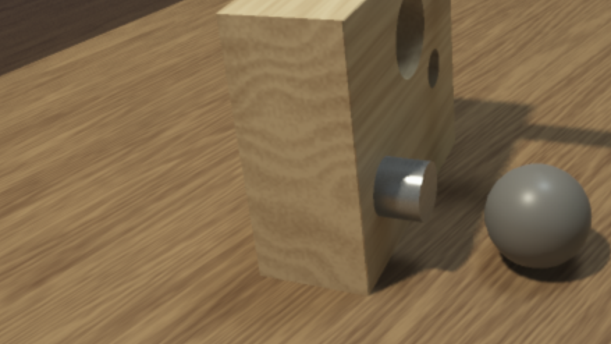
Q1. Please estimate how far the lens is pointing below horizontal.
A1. 30 deg

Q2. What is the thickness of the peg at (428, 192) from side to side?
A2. 1in

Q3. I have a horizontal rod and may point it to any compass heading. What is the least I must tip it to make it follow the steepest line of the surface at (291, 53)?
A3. 90 deg

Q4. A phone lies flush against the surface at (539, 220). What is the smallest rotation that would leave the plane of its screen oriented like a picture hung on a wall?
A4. 29 deg

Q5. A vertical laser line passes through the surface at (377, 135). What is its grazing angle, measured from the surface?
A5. 0 deg

